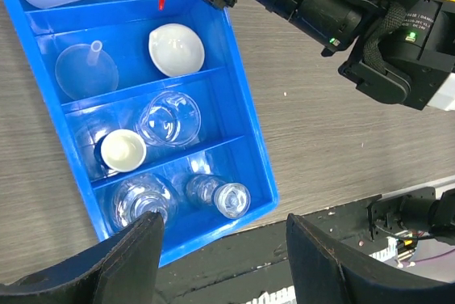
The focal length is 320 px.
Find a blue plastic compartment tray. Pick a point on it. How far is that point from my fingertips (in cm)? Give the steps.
Where the fingertips would meet: pixel (223, 215), depth ≈ 14.9 cm
Blue plastic compartment tray: pixel (44, 29), depth ≈ 31.6 cm
Ahead = object depth - fingertip depth = 31.6 - 14.9 = 16.7 cm
Right of the fingertips ≈ -18.4 cm
Down from the fingertips ≈ -16.6 cm
Total distance = sqrt(ahead^2 + right^2 + down^2) = sqrt(16.7^2 + (-18.4)^2 + (-16.6)^2) = 29.9 cm
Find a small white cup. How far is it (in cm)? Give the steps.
Position in the image: (123, 148)
Edge pixels: (101, 150), (146, 150)
Span in the image = 146 - 101 = 45 px
True span ≈ 4.6 cm
Distance = focal length * true span / span in the image = 320 * 4.6 / 45 = 32.7 cm
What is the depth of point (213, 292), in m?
0.437
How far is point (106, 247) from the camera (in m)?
0.094
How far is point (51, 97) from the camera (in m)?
0.261
